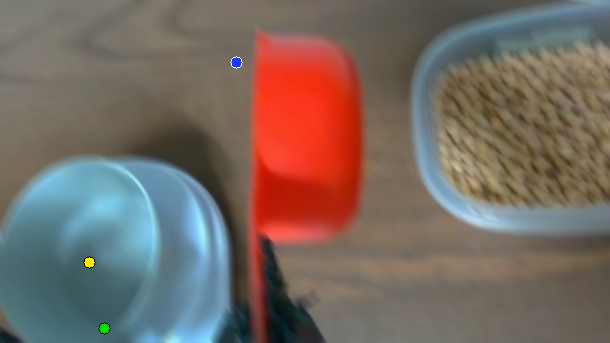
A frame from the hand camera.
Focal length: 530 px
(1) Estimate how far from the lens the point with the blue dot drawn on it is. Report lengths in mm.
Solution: about 425 mm
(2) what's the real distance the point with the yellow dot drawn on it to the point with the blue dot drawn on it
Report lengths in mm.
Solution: about 192 mm
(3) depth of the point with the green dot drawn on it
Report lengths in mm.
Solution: about 330 mm
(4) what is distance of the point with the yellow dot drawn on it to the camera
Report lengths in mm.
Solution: about 365 mm
